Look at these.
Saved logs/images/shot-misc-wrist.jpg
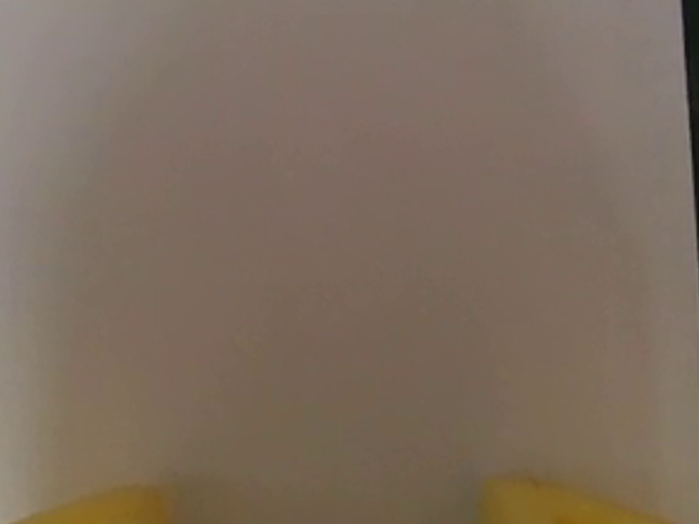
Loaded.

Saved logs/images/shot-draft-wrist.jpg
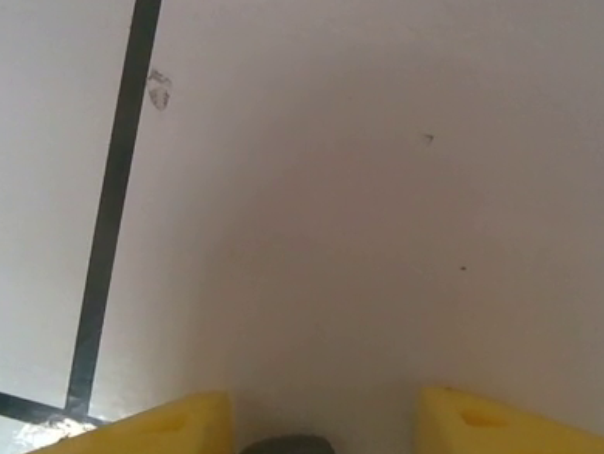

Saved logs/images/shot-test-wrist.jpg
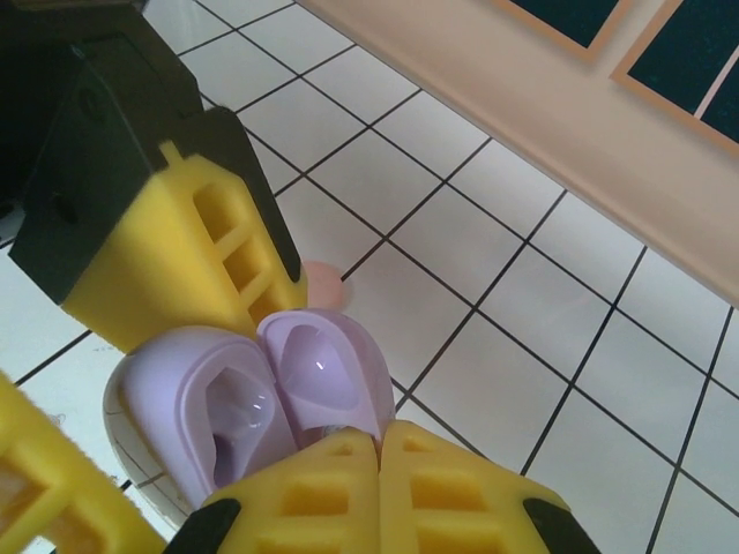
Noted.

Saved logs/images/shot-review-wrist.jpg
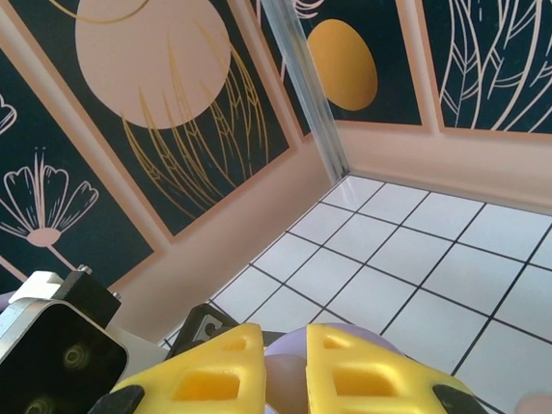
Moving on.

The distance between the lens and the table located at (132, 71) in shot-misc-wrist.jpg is 8.7cm.
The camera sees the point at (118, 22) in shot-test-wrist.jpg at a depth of 7.7cm.
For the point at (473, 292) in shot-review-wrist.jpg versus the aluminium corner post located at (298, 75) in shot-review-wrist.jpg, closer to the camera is the point at (473, 292) in shot-review-wrist.jpg.
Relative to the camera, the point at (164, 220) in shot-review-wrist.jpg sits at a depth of 68.6cm.
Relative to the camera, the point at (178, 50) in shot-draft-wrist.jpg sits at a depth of 9.0cm.
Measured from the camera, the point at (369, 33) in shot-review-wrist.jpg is 62.7cm away.
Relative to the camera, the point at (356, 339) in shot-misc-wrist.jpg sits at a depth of 9.2cm.
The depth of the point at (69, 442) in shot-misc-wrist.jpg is 9.6cm.
